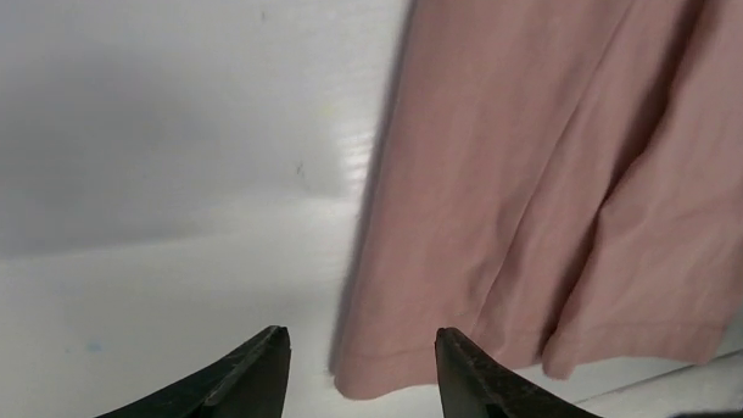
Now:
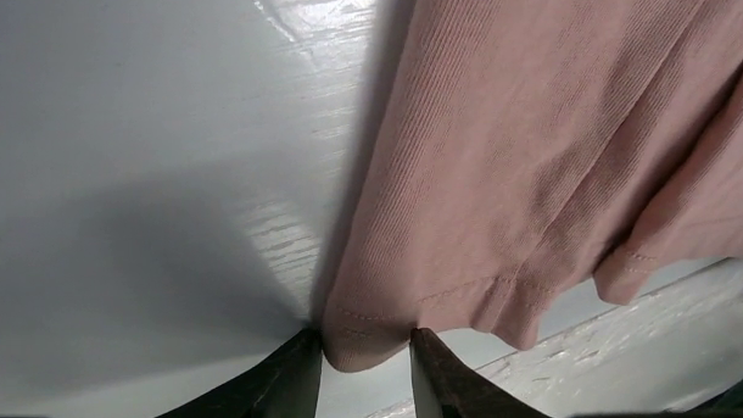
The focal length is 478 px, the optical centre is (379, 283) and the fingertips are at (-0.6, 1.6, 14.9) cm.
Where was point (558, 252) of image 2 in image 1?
[490, 329]
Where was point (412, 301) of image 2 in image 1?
[391, 353]
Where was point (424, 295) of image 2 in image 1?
[400, 349]
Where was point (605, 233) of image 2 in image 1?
[536, 325]
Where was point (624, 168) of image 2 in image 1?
[515, 273]
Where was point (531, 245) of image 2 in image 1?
[472, 323]
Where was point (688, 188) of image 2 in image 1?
[581, 292]
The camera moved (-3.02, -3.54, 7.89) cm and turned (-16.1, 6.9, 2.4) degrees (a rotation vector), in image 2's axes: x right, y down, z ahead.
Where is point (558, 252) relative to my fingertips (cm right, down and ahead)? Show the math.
Same point in image 1: (490, 329)
Lens distortion: small
Corrected for the turn = (490, 329) rotated by (16.1, -6.9, -2.4) degrees = (430, 190)
Shift in x = 430 - 558 = -128 px
Pixels from centre = 430 - 379 = 51 px
Depth = (focal length * move right - pixels from centre * move ahead) / shift = (478 * (-3.02) - 51 * 7.89) / (-128) = (-1443.56 - 402.39) / (-128) = -1845.95 / (-128) = 14.4 cm
Right of the camera = (x - centre x) * depth / focal length = (558 - 379) * 14.4 / 478 = 5.4 cm
Down from the camera = (y - centre y) * depth / focal length = (252 - 283) * 14.4 / 478 = -0.9 cm
From the fingertips = (right, down, depth) - fingertips = (5.4, -0.9, 14.4) - (-0.6, 1.6, 14.9) = (6.0, -2.5, -0.5) cm
Would the fingertips close on that exact spot? no
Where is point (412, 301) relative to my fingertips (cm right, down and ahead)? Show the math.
Same point in image 1: (391, 353)
Lens distortion: small
Corrected for the turn = (391, 353) rotated by (16.1, -6.9, -2.4) degrees = (333, 218)
Shift in y = 218 - 301 = -83 px
Pixels from centre = 218 - 283 = -65 px
Depth = (focal length * move down - pixels from centre * move ahead) / shift = (478 * (-3.54) - (-65) * 7.89) / (-83) = (-1692.12 - (-512.85)) / (-83) = -1179.27 / (-83) = 14.2 cm
Right of the camera = (x - centre x) * depth / focal length = (412 - 379) * 14.2 / 478 = 1.0 cm
Down from the camera = (y - centre y) * depth / focal length = (301 - 283) * 14.2 / 478 = 0.5 cm
From the fingertips = (right, down, depth) - fingertips = (1.0, 0.5, 14.2) - (-0.6, 1.6, 14.9) = (1.6, -1.1, -0.7) cm
Would the fingertips close on that exact spot? maybe
